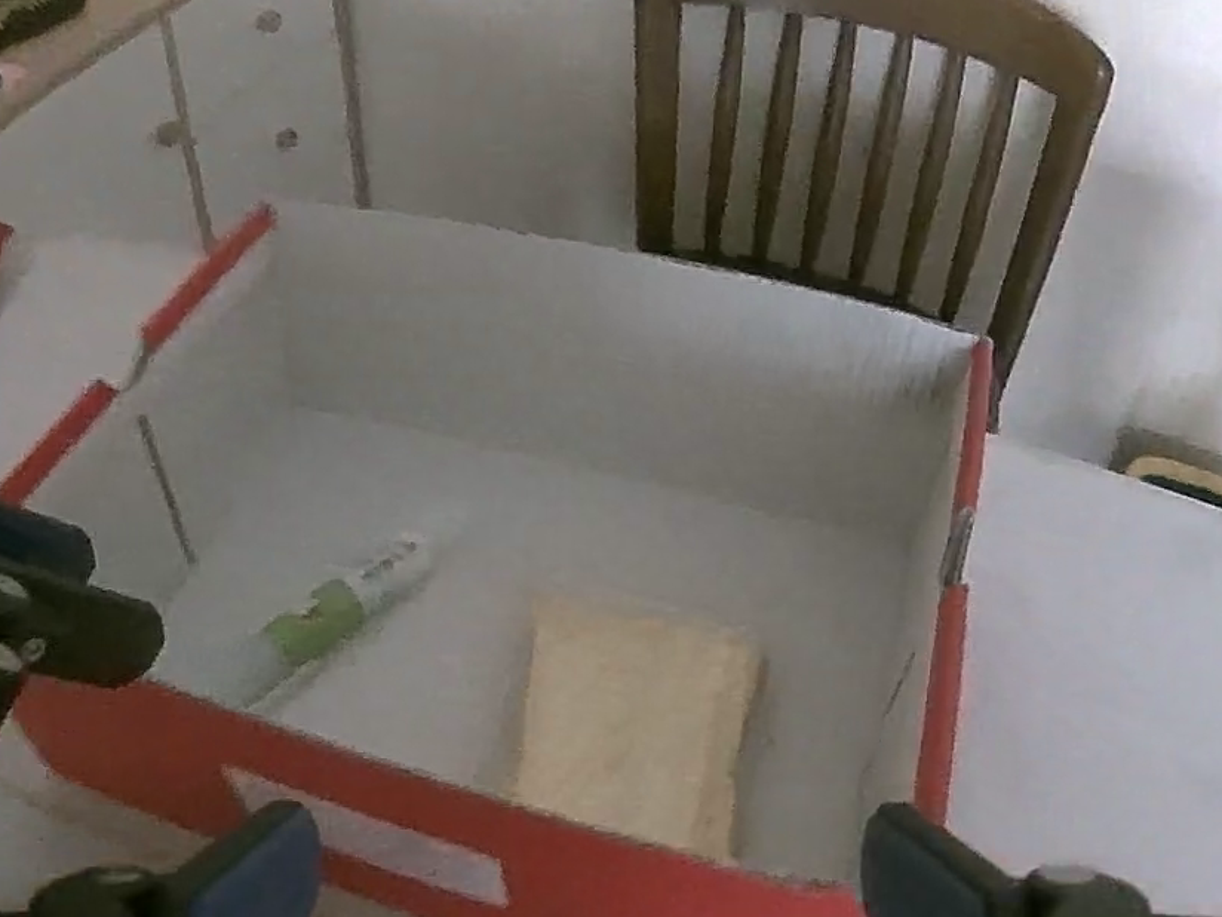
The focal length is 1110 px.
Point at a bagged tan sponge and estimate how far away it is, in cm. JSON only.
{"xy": [638, 704], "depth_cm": 35.2}
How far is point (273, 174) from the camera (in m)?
1.061
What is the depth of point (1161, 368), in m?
1.122
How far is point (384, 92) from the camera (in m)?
1.178
